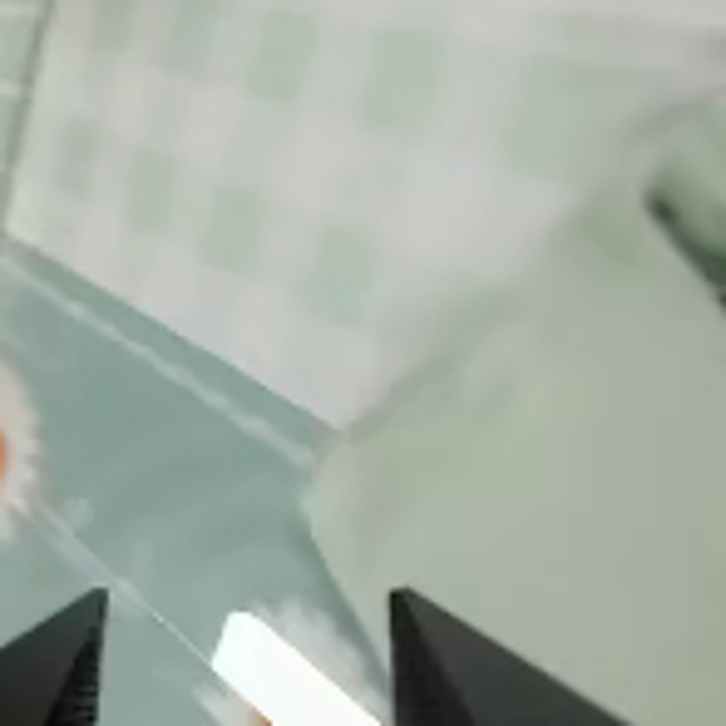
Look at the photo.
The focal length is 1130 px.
Give the depth of the point at (234, 575) relative to the camera. I need it in cm. Answer in a sentence. Looking through the camera, the point at (234, 575) is about 52.3 cm away.
Compute the depth of the point at (417, 644) in camera coordinates. I need it in cm. Answer in a sentence. The depth of the point at (417, 644) is 17.5 cm.
Give me the range from the camera to the point at (249, 659). I need it in cm. Answer in a sentence. The range from the camera to the point at (249, 659) is 51.0 cm.
Quick one: the point at (456, 674) or the point at (61, 150), which is farther out from the camera? Answer in a sentence. Of the point at (61, 150) and the point at (456, 674), the one with the larger depth is the point at (61, 150).
Distance of the point at (214, 185) from the lens in cm? Answer in a sentence. The distance between the lens and the point at (214, 185) is 55.0 cm.
How far is the point at (155, 145) from where the picture was taken in cm? Answer in a sentence. Along the camera's viewing axis, the point at (155, 145) is 59.3 cm out.
